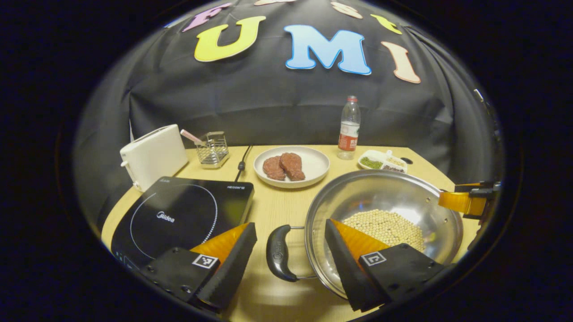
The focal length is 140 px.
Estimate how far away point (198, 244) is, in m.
0.144
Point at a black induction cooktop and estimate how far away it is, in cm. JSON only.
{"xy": [188, 209], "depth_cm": 20.2}
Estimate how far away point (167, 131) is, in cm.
33.9
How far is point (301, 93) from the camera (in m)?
0.495
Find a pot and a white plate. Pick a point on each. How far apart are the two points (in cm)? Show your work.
Pot: pixel (365, 190), depth: about 24.6 cm
White plate: pixel (315, 160), depth: about 44.5 cm
Gap across the image: about 9.5 cm
Depth gap = 44.5 - 24.6 = 19.9 cm
Distance = sqrt(gap across the image^2 + depth gap^2) = sqrt(9.5^2 + 19.9^2) = 22.1 cm
